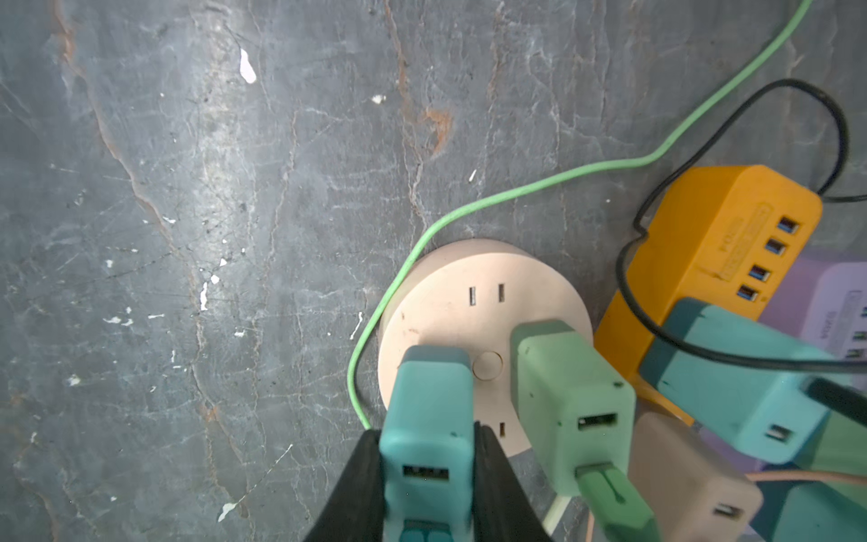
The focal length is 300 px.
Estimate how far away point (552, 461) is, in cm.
10.0
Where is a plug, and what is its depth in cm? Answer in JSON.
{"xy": [754, 405], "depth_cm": 10.1}
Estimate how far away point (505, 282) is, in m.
0.126
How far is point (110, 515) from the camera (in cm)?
17.2
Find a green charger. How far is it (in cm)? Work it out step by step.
Position in the image: (573, 399)
Edge pixels: (530, 442), (633, 425)
Size in pixels = √((633 − 530)² + (442 − 425)²) = 104 px
Actual size ≈ 3.4 cm
Depth = focal length × actual size ÷ size in pixels = 300 × 3.4 ÷ 104 = 9.8 cm
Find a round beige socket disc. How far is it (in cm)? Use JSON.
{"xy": [477, 288], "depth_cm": 12.5}
